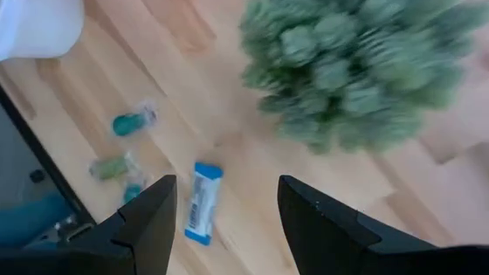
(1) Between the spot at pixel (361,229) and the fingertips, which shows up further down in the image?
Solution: the spot at pixel (361,229)
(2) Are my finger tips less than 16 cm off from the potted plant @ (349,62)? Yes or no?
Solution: yes
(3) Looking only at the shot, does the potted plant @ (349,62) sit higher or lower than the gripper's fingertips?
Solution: higher
